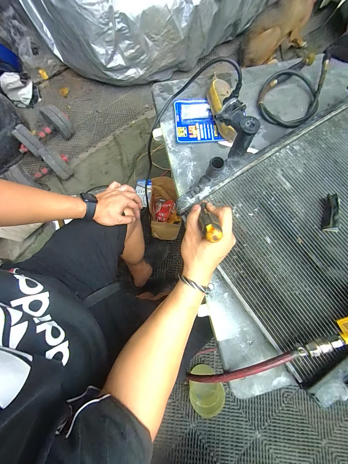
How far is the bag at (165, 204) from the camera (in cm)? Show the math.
Edges: (162, 176), (167, 240)
True span ≈ 32.5 cm
Apparent span = √((167 − 162)² + (240 − 176)²) = 64 px
Focal length ≈ 190 px
Depth = focal length × true span ÷ apparent span = 190 × 32.5 ÷ 64 = 96.5 cm
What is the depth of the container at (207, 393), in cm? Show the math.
Edges: (207, 364), (207, 419)
True span ≈ 23.7 cm
Apparent span = 419 − 364 = 55 px
Depth = focal length × true span ÷ apparent span = 190 × 23.7 ÷ 55 = 81.9 cm
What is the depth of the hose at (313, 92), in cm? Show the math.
Edges: (327, 53), (264, 120)
True span ≈ 25.1 cm
Apparent span = √((327 − 264)² + (120 − 53)²) = 92 px
Depth = focal length × true span ÷ apparent span = 190 × 25.1 ÷ 92 = 51.8 cm
